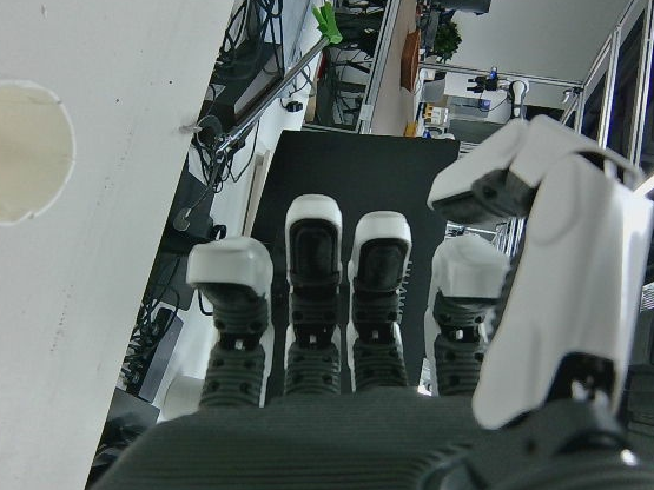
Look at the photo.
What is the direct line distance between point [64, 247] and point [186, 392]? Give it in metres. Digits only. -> 0.521
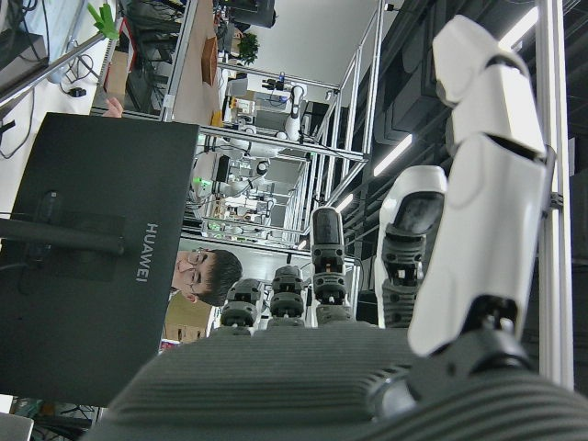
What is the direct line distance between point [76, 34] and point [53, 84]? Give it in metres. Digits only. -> 0.142
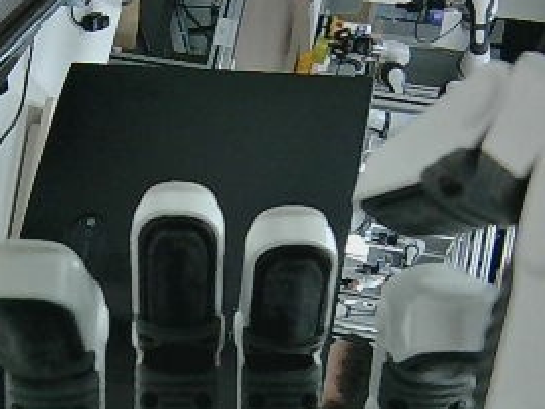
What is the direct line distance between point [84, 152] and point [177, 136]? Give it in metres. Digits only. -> 0.097
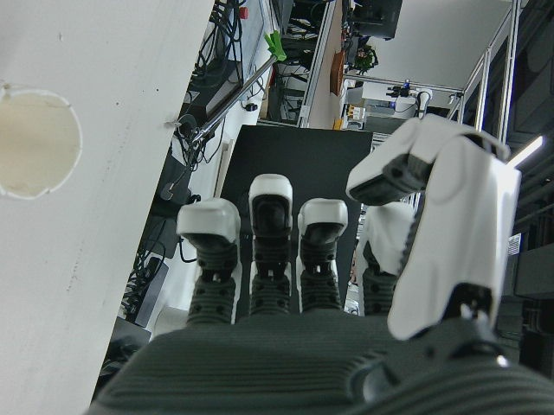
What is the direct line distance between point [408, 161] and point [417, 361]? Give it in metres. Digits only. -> 0.063
